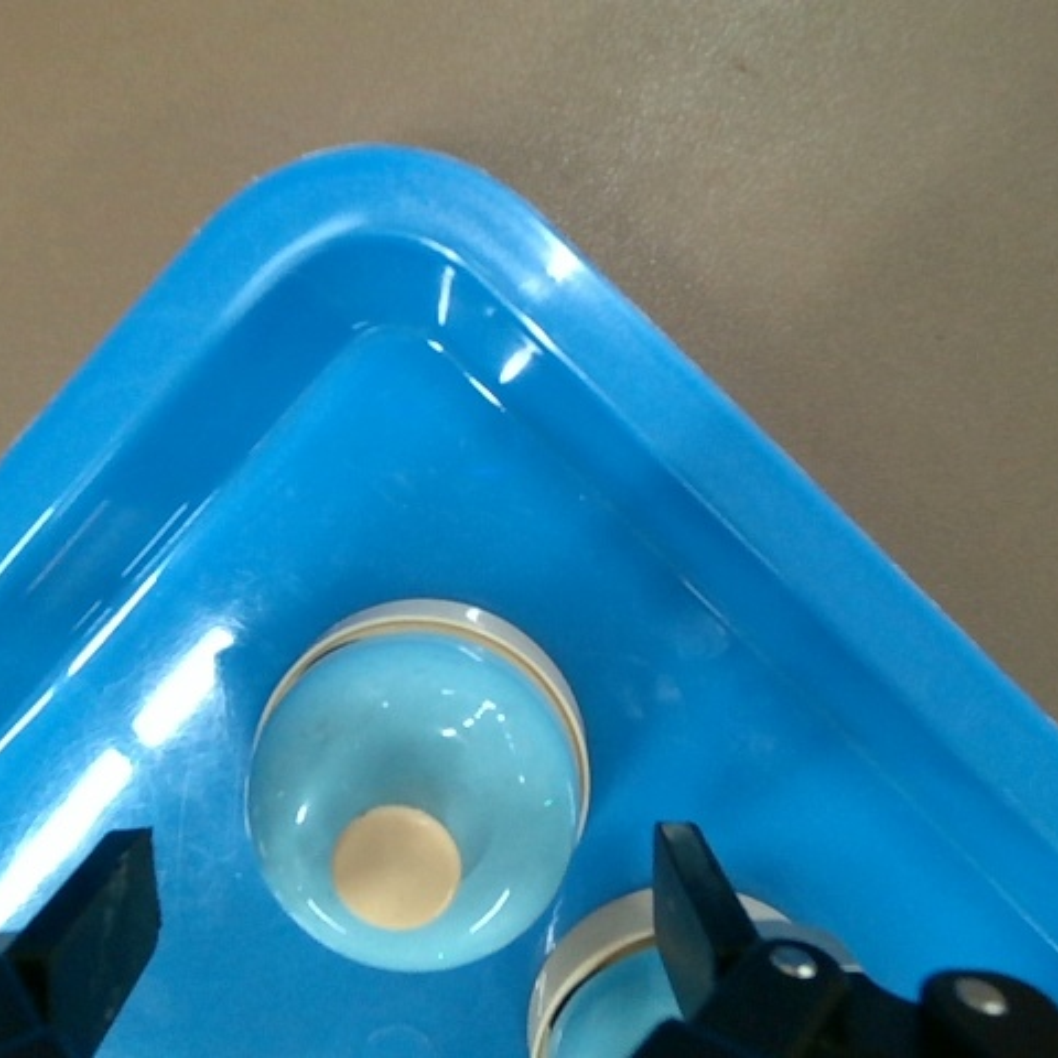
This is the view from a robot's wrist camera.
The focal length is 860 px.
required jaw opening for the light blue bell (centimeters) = 5.8
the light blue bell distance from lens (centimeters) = 13.4
